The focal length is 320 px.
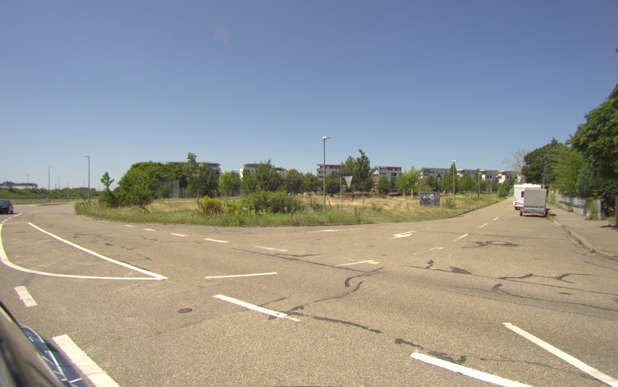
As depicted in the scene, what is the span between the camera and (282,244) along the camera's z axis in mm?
11581

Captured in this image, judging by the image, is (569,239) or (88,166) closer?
(569,239)

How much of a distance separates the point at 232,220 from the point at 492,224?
50.2 ft

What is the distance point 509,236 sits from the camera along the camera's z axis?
42.2 feet

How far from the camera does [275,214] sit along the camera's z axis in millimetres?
20334

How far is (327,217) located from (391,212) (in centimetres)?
1409

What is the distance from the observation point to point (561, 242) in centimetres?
1100

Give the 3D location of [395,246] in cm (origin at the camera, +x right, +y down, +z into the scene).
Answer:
(298, 172, 1046)

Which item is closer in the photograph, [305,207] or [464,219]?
[305,207]

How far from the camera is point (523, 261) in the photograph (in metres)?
7.89

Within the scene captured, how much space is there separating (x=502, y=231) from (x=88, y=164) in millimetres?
59385

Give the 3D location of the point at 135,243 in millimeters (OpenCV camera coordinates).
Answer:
(-6413, 1872, 12176)

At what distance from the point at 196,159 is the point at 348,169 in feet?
88.3

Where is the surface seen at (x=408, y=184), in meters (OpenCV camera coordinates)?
(24.12, -1.85, 74.53)

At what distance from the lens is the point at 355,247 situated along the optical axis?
10367 mm

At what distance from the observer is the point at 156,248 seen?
10807mm

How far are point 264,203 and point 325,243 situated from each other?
31.1ft

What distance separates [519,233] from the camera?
1400cm

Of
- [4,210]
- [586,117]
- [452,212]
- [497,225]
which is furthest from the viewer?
[4,210]

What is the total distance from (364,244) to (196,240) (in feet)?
22.1

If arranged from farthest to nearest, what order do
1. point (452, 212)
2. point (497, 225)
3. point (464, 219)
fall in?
1. point (452, 212)
2. point (464, 219)
3. point (497, 225)

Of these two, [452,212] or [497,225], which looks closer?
[497,225]

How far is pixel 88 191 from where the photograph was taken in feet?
174
